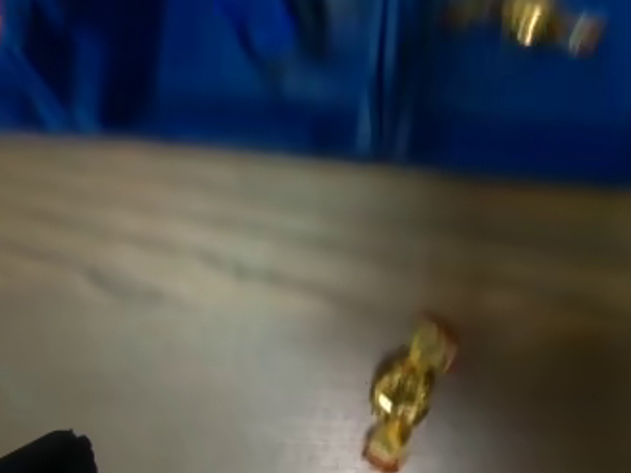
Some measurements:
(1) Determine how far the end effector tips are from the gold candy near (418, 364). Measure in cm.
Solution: Looks like 13.6 centimetres.
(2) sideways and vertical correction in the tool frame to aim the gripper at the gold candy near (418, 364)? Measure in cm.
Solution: Move the gripper 0.6 centimetres to the right and 7.6 centimetres down.
